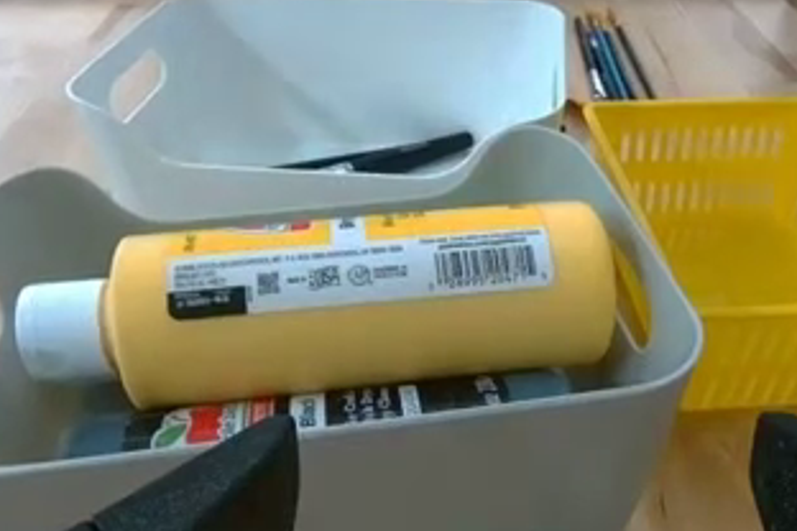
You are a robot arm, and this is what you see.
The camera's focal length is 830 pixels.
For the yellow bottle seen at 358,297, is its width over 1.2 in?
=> Yes.
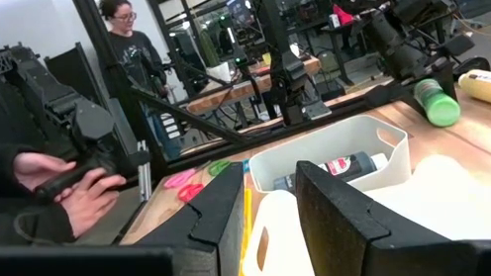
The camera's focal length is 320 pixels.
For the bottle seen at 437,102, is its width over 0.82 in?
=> Yes.
